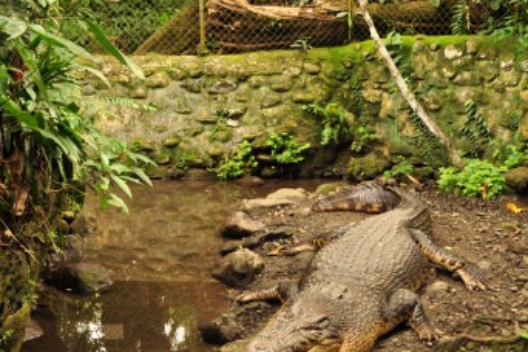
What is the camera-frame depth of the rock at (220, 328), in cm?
448.8
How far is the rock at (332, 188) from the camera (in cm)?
718.8
